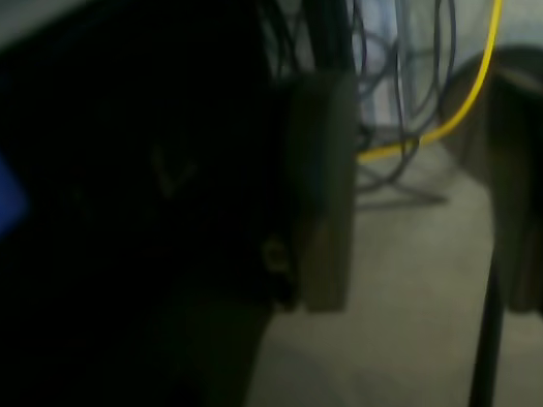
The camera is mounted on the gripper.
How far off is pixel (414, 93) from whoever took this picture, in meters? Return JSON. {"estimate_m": 0.568}
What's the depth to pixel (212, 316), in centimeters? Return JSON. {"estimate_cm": 7.8}
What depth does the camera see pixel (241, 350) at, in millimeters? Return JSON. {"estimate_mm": 87}
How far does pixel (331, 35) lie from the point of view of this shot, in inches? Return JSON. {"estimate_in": 20.3}
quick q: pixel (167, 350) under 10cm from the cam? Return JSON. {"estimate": true}
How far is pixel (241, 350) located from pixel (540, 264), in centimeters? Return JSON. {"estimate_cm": 4.8}
